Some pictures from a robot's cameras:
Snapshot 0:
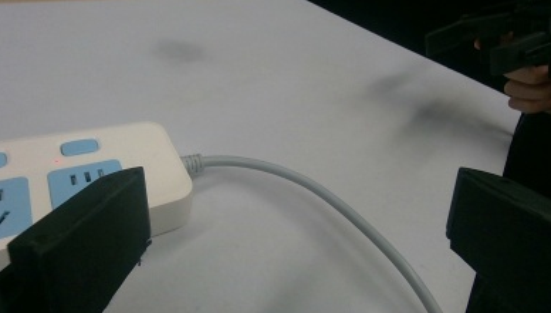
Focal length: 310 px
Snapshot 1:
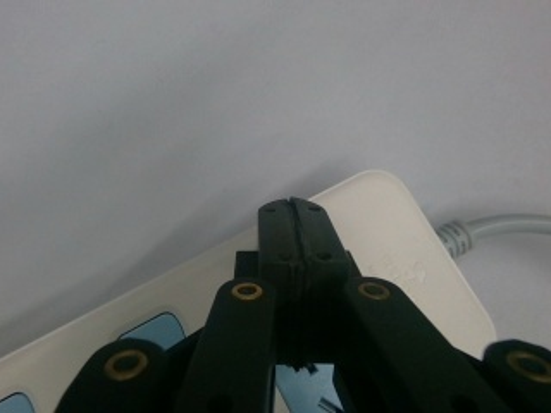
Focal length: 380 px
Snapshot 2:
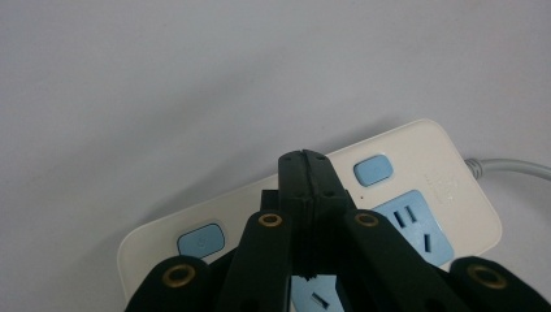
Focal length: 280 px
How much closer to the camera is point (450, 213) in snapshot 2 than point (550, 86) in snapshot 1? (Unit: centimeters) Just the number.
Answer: 4.8
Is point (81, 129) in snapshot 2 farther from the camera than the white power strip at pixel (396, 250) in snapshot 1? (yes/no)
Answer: Yes.
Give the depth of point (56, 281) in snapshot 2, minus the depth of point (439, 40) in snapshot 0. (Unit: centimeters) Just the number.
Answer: -20.3
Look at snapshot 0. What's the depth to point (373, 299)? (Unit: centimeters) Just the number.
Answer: 18.5
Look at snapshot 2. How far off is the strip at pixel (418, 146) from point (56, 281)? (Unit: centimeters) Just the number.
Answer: 18.6
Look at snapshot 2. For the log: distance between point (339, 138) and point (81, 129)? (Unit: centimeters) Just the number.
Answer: 14.7
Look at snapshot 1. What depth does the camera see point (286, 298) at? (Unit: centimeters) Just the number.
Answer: 8.0
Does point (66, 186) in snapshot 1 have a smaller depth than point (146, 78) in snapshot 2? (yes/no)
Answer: Yes.
